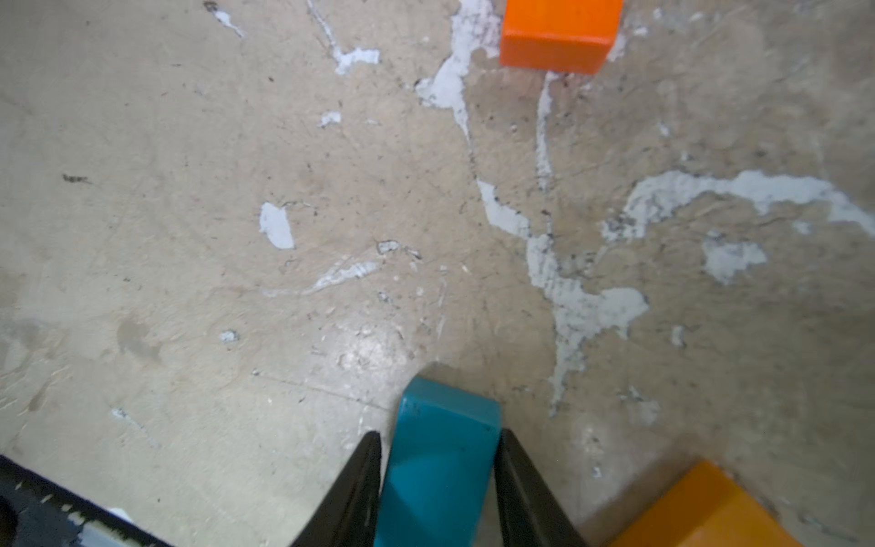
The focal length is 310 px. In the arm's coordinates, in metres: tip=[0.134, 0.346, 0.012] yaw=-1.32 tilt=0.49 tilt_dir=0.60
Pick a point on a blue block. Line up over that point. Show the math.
Blue block: at (448, 428)
Where the gripper would land: (436, 448)
Error right in the image ≈ 0.005 m
Error up in the image ≈ 0.010 m
Image right, in the arm's axes = (cos(yaw), sin(yaw)) = (cos(-1.32), sin(-1.32)) = (0.248, -0.969)
Image up, in the arm's axes = (-sin(yaw), cos(yaw)) = (0.969, 0.248)
Move = error right × image right + error up × image up = 0.005 × (0.248, -0.969) + 0.010 × (0.969, 0.248) = (0.011, -0.002) m
New position = tip + move = (0.134, 0.346) + (0.011, -0.002) = (0.145, 0.344) m
Distance to move = √(0.011² + (-0.002)²) = 0.011 m
Lined up already (within 0.02 m)? 0.011 < 0.02, so yes
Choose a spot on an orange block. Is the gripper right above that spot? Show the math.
Orange block: at (557, 35)
Where the gripper would land: (436, 448)
Error right in the image ≈ 0.032 m
Error up in the image ≈ 0.108 m
Image right, in the arm's axes = (cos(yaw), sin(yaw)) = (cos(-1.32), sin(-1.32)) = (0.248, -0.969)
Image up, in the arm's axes = (-sin(yaw), cos(yaw)) = (0.969, 0.248)
Move = error right × image right + error up × image up = 0.032 × (0.248, -0.969) + 0.108 × (0.969, 0.248) = (0.113, -0.004) m
New position = tip + move = (0.134, 0.346) + (0.113, -0.004) = (0.247, 0.342) m
Distance to move = √(0.113² + (-0.004)²) = 0.113 m
Lined up (within 0.02 m)? 0.113 ≥ 0.02, so no
